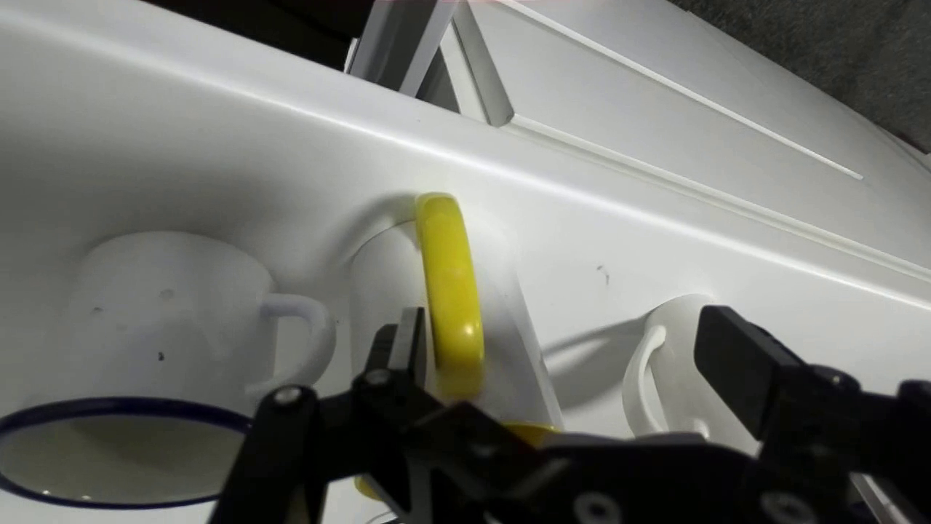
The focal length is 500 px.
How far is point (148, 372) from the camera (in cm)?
15.5
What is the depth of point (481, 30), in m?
0.324
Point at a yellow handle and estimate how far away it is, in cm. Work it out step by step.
Position in the image: (449, 283)
Endpoints: (427, 300), (477, 293)
Size in the image = sqrt((477 - 427)^2 + (300 - 293)^2) = 50 px
Physical size ≈ 1.5 cm
Distance from the camera = focal length * physical size / size in the image = 500 * 1.5 / 50 = 15.0 cm
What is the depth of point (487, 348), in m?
0.172
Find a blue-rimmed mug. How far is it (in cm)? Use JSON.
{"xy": [152, 346], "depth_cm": 16.2}
